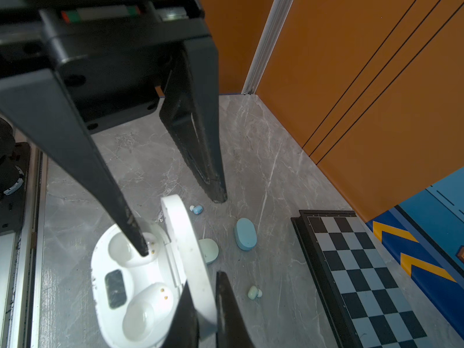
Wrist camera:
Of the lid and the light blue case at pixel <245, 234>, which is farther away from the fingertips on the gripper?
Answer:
the light blue case
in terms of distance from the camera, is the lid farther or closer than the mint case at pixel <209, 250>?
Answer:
closer
